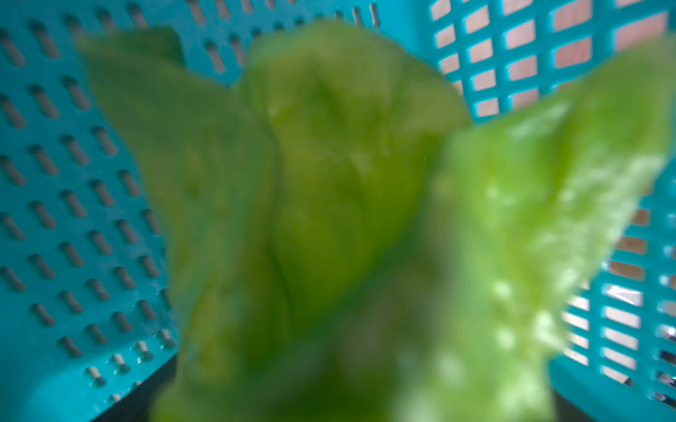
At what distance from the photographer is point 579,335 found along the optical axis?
0.361ft

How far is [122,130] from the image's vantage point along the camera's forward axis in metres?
0.083

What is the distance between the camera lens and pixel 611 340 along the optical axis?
0.100 meters

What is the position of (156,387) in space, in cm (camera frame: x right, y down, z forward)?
(-4.9, 4.6, 6.2)

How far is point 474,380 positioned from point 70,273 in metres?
0.145

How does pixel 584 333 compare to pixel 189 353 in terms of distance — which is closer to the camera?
pixel 189 353

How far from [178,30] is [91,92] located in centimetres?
3.5

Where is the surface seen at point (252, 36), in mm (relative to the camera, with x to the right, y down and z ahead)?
(-35, -61, 93)

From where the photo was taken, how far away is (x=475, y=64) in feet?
0.330

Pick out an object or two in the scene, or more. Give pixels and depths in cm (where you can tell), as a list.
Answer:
- perforated basket (73, 183): 8.2 cm
- cabbage (348, 183)

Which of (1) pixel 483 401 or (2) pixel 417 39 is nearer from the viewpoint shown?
(1) pixel 483 401

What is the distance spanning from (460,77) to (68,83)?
0.147 metres

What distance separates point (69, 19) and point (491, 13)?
14.4 centimetres

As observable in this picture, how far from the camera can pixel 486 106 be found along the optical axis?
0.339 ft

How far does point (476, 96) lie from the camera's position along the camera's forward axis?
0.105 m

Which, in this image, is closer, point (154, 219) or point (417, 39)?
point (154, 219)

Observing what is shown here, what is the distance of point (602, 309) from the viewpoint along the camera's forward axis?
9.8 cm

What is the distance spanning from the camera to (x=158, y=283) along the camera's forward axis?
0.096m
